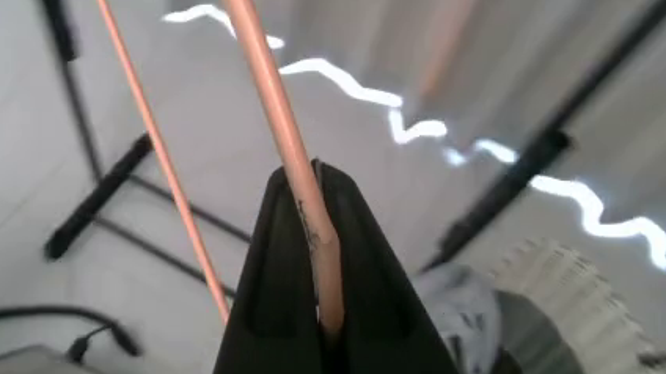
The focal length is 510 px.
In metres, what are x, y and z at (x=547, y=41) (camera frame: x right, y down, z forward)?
(0.462, -0.319, 1.183)

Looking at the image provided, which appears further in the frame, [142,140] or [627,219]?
[627,219]

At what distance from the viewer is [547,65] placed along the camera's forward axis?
4.113ft

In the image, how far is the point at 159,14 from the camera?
61.59 inches

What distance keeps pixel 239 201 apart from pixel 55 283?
47.5 centimetres

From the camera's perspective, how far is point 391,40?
1.41 metres

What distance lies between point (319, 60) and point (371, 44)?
201 millimetres

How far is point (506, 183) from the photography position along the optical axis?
647mm

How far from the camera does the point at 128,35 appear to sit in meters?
1.49

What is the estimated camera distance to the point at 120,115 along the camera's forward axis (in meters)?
1.34

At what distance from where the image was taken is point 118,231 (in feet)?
3.79

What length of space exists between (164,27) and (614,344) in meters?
1.41

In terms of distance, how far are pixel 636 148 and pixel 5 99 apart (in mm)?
1645

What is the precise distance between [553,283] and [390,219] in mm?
500

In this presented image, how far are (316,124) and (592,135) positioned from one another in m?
0.71

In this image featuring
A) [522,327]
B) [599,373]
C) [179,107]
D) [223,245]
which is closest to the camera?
[599,373]

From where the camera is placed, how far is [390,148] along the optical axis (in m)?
1.50

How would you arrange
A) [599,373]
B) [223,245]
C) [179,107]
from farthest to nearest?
[179,107] → [223,245] → [599,373]

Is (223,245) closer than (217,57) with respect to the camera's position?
Yes

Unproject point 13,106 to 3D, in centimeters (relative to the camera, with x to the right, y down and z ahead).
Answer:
(-86.2, -22.0, 126.6)

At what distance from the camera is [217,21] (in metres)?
1.60

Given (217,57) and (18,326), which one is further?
(217,57)

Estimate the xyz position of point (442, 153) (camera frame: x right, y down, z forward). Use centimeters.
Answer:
(30.8, -9.8, 153.1)
